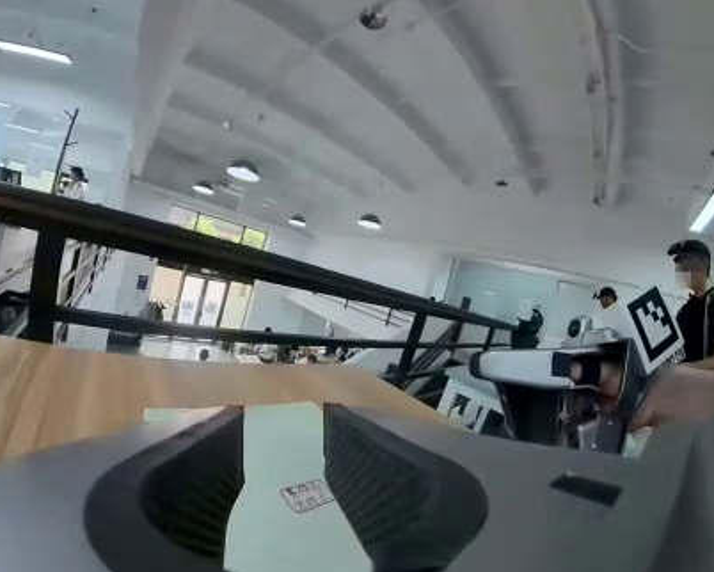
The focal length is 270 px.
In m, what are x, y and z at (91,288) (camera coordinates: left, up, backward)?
(2.818, -0.065, -2.010)

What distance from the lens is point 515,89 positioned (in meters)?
2.850

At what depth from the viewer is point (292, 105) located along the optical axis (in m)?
4.026

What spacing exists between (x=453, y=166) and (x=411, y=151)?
914mm

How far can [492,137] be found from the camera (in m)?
4.063

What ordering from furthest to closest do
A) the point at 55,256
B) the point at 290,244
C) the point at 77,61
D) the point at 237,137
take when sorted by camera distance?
the point at 290,244 → the point at 237,137 → the point at 77,61 → the point at 55,256

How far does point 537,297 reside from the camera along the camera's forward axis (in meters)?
6.077

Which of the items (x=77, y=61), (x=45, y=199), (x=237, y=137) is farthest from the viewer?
(x=237, y=137)

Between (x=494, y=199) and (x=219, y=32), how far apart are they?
6065 millimetres

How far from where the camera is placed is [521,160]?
4.048 m

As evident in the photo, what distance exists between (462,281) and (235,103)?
681.8 cm

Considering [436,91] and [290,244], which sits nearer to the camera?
[436,91]

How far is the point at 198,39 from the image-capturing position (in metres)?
2.488

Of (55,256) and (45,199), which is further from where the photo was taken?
(55,256)

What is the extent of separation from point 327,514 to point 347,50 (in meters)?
4.203

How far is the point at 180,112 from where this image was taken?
4.008 m

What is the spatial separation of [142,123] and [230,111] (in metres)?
2.141

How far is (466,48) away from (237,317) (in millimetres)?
7855

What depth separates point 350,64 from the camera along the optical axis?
3.014m

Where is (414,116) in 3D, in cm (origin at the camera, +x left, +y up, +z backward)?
(-105.9, 276.5, -405.7)

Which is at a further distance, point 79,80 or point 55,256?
point 79,80

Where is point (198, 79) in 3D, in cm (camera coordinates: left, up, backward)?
(244.4, 347.0, -319.2)

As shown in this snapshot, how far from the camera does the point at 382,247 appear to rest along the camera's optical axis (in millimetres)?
7107
